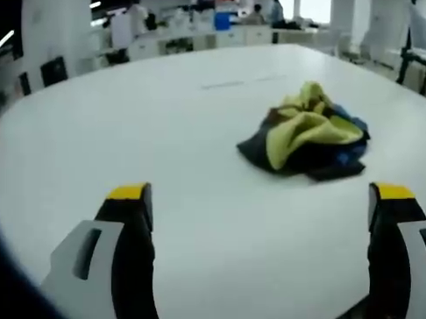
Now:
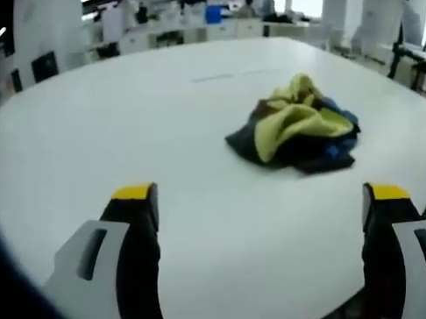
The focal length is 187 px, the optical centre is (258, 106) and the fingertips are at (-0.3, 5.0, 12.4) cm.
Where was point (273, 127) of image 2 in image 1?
[285, 135]
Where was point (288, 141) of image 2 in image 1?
[299, 149]
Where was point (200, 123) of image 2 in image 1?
[210, 130]
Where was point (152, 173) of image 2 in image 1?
[155, 177]
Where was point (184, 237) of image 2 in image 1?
[190, 241]
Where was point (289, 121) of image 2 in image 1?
[300, 129]
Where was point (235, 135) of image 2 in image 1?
[246, 142]
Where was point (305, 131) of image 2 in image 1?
[315, 139]
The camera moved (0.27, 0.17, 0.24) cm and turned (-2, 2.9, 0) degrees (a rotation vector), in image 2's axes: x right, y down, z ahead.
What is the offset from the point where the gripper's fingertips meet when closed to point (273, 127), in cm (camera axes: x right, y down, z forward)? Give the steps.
In image 1: (285, 135)
Lens distortion: small
With the camera's turn undone = (285, 135) rotated by (2, -2.9, 0) degrees = (275, 128)
Shift in x = 275 - 273 = 2 px, too small to triangulate
Depth ≈ 24.4 cm
Right of the camera = (x - centre x) * depth / focal length = (273 - 258) * 24.4 / 187 = 2.0 cm
Down from the camera = (y - centre y) * depth / focal length = (127 - 106) * 24.4 / 187 = 2.7 cm
From the fingertips = (right, down, depth) - fingertips = (2.0, 2.7, 24.4) - (-0.3, 5.0, 12.4) = (2.3, -2.3, 12.0) cm
If I closed now, would that point be between the fingertips? no
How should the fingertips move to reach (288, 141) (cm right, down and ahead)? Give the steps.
In image 1: (299, 149)
Lens distortion: small
With the camera's turn undone = (299, 149) rotated by (2, -2.9, 0) degrees = (289, 142)
Shift in x = 289 - 288 = 1 px, too small to triangulate
Depth ≈ 26.6 cm
Right of the camera = (x - centre x) * depth / focal length = (288 - 258) * 26.6 / 187 = 4.3 cm
Down from the camera = (y - centre y) * depth / focal length = (141 - 106) * 26.6 / 187 = 5.0 cm
From the fingertips = (right, down, depth) - fingertips = (4.3, 5.0, 26.6) - (-0.3, 5.0, 12.4) = (4.6, 0.0, 14.2) cm
If I closed now, would that point be between the fingertips? no
